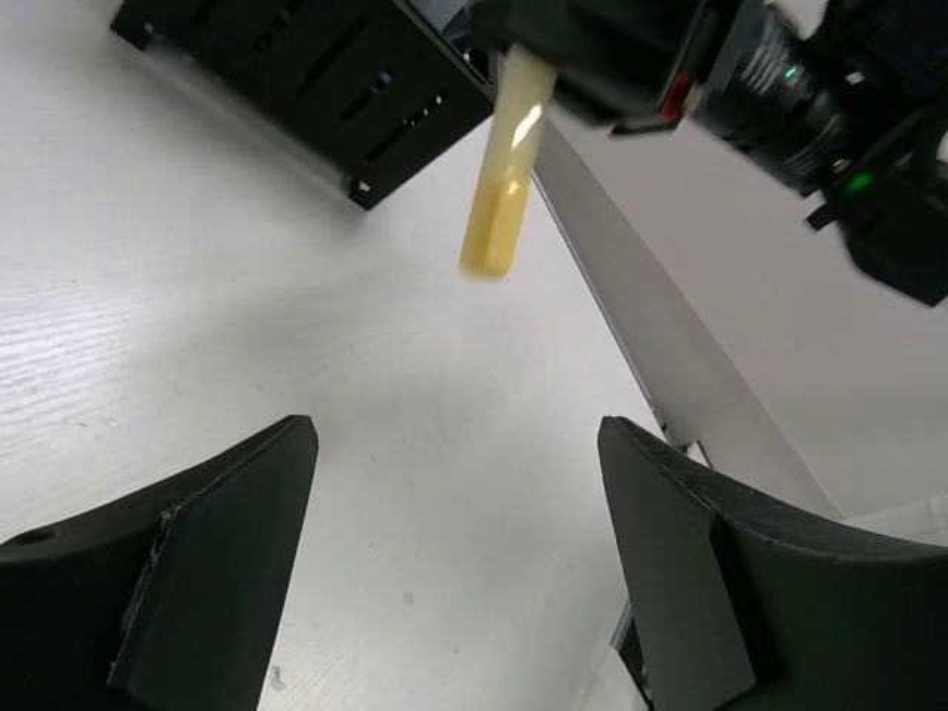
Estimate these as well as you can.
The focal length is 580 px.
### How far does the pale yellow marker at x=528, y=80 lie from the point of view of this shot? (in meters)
~0.238 meters

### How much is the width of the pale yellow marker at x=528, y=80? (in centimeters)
~2.1 centimeters

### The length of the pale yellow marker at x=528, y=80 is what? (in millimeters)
~92 millimeters

